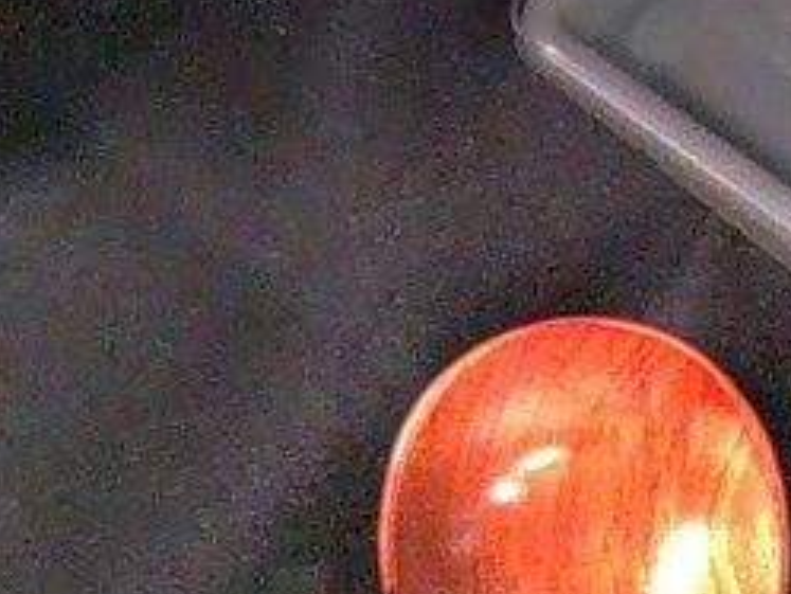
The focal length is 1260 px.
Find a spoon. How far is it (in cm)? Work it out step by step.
Pixel: (586, 503)
Endpoints: (382, 586), (786, 586)
Apparent size = 786 - 382 = 404 px
True size ~ 5.8 cm
Depth = focal length * true size / apparent size = 1260 * 5.8 / 404 = 18.1 cm
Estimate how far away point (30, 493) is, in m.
0.217
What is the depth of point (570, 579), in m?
0.185
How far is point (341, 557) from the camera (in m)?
0.209
